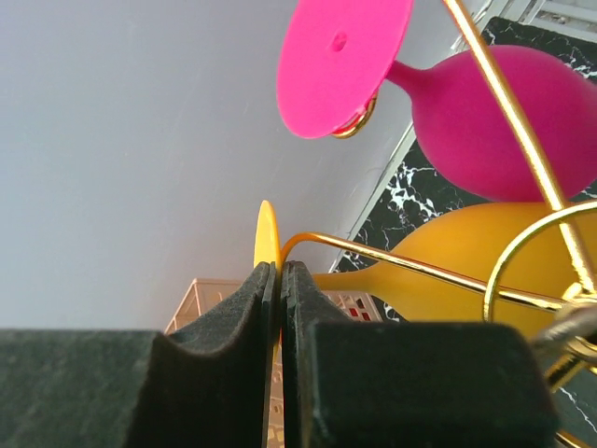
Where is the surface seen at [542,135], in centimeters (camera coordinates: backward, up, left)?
(-16.7, 4.2, -11.2)

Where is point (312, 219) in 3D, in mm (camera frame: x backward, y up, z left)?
(-598, 13, -22)

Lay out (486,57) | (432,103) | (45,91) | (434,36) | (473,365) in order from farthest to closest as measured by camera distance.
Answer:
(434,36), (45,91), (432,103), (486,57), (473,365)

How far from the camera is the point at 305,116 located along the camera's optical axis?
14.4 centimetres

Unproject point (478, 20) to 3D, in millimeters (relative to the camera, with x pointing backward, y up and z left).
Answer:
(-470, 269, -232)

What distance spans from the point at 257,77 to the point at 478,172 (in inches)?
12.68

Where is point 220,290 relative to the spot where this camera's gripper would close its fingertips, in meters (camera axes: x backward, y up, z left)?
(-0.280, -0.057, 0.084)

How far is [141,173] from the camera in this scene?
0.447m

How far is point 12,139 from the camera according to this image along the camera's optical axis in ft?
1.226

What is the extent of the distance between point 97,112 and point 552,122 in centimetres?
40.5

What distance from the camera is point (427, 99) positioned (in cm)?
16.8

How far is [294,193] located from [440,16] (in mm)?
304

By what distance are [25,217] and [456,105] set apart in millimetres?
474

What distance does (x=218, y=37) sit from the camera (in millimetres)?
385

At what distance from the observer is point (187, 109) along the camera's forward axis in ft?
1.378

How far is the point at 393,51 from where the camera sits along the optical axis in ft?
0.358

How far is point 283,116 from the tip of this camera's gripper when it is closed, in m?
0.065

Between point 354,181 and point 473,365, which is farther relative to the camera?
point 354,181

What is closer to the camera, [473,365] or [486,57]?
[473,365]

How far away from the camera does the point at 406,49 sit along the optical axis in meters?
0.479

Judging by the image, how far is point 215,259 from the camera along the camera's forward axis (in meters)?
0.576

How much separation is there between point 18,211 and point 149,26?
26.0 cm

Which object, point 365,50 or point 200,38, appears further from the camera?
point 200,38

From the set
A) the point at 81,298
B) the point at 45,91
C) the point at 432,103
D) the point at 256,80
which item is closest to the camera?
the point at 432,103

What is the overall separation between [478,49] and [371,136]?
0.454 m

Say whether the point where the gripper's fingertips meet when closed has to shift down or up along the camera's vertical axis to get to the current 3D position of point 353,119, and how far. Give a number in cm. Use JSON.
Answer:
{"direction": "up", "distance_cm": 5.3}

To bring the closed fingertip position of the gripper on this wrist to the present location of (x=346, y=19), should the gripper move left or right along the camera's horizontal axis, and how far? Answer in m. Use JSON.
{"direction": "right", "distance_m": 0.025}
